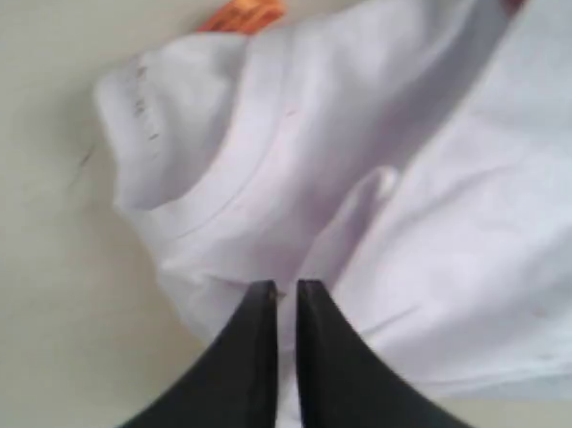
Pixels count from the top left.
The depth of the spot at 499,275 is 18.4 centimeters.
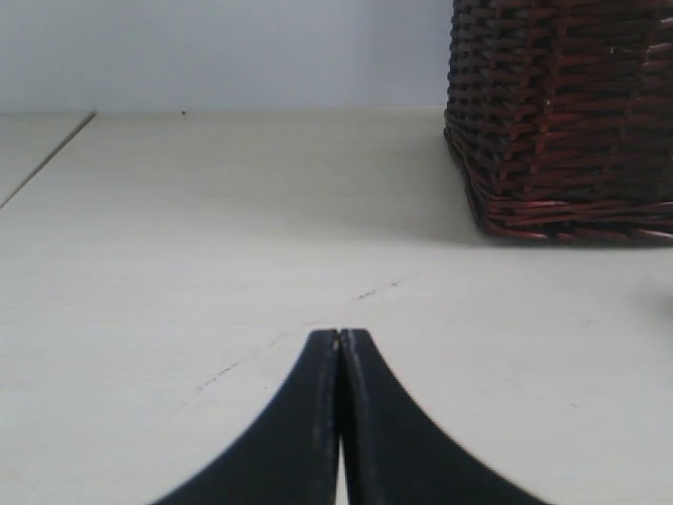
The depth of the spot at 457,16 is 46.8 centimeters.
